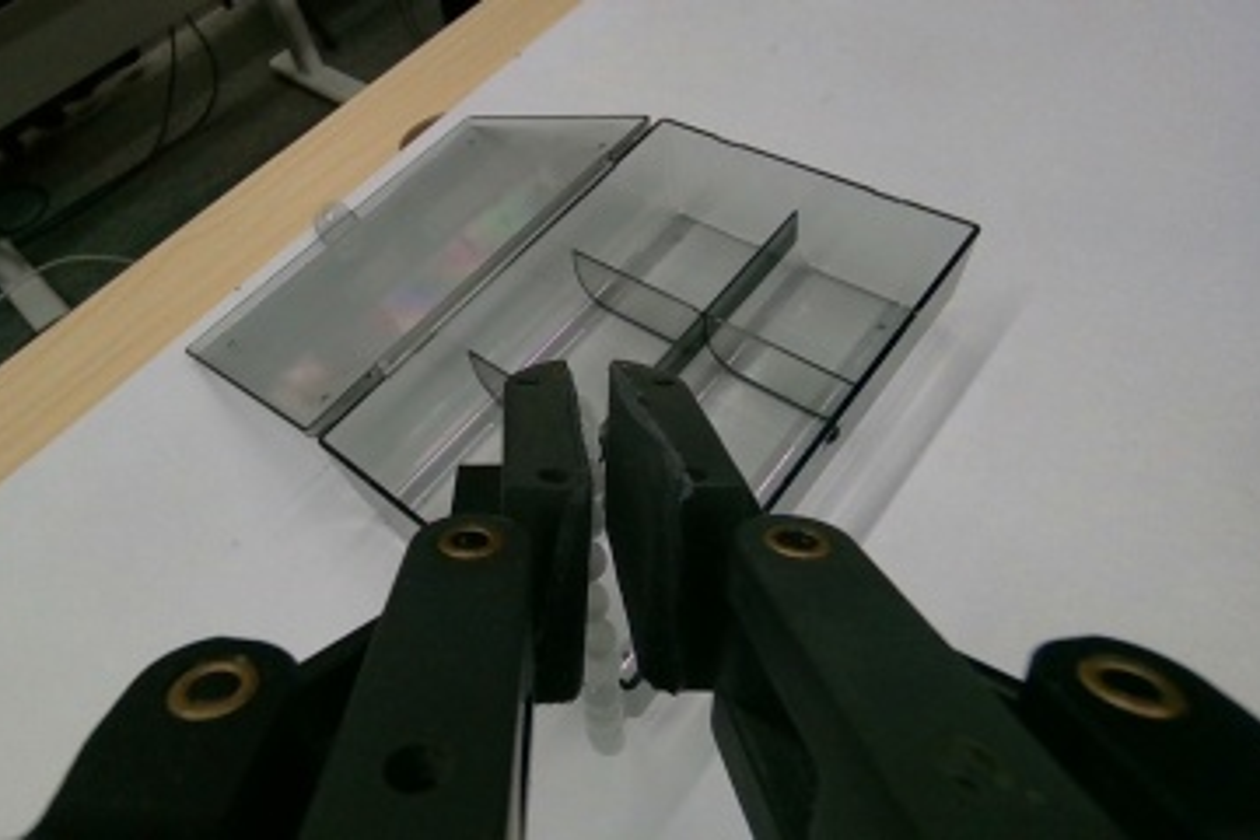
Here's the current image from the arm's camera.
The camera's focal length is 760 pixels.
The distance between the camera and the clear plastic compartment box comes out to 29.0 cm.
